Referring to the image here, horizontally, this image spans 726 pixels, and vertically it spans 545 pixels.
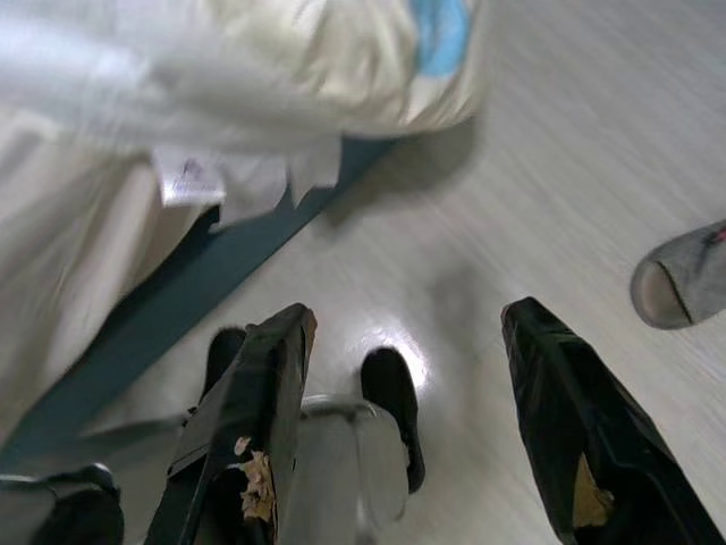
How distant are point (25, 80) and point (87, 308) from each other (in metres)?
0.214

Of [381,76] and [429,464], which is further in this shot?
[429,464]

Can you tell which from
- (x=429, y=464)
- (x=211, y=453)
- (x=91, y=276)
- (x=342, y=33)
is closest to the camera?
(x=211, y=453)

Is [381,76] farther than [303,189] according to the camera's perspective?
No

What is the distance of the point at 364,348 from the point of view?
634mm

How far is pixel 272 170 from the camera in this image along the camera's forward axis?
1.058 feet

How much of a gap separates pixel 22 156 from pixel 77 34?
10.0cm

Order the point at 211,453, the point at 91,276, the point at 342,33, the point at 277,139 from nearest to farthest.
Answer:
1. the point at 211,453
2. the point at 342,33
3. the point at 277,139
4. the point at 91,276

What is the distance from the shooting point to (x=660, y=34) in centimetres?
65.0

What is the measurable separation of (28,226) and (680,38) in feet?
2.637

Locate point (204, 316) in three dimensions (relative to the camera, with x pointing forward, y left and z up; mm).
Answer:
(660, 229, -68)

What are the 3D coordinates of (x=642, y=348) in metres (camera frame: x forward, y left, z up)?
(0.590, -0.358, -0.101)

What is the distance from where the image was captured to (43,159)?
26.2cm

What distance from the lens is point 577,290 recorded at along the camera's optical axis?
0.610 meters

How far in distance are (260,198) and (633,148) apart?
21.42 inches

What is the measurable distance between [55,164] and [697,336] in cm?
69.9

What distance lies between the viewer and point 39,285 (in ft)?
1.072

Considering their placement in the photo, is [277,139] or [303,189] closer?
[277,139]

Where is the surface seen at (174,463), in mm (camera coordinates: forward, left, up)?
(70, 29, -30)

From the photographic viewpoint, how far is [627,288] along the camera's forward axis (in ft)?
1.976

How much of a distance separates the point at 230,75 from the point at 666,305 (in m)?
0.597

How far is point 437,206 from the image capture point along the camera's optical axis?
648 millimetres

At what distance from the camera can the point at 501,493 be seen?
59.1cm
